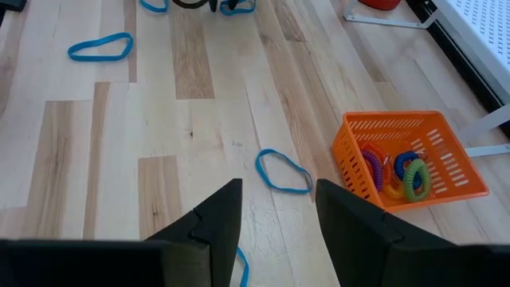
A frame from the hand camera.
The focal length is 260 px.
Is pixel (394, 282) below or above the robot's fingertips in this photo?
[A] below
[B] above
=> [A] below
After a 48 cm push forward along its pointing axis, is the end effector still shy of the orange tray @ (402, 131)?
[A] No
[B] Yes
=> [A] No
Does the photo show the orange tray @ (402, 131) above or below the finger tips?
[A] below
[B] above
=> [B] above
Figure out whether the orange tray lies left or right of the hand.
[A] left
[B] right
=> [B] right
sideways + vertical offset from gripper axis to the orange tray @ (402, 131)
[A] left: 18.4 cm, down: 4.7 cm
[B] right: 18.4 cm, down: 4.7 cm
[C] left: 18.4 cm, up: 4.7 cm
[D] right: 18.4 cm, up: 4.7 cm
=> [B] right: 18.4 cm, down: 4.7 cm
